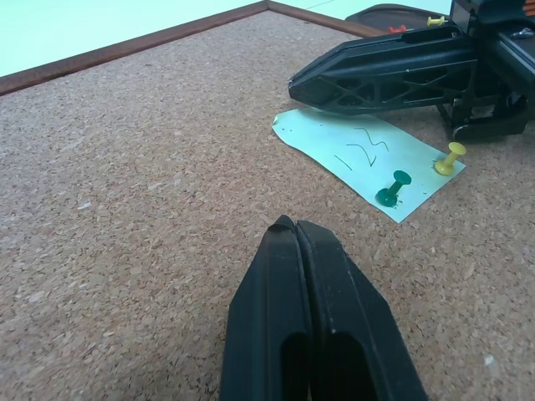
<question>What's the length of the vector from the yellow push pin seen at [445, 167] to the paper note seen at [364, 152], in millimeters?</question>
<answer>33 millimetres</answer>
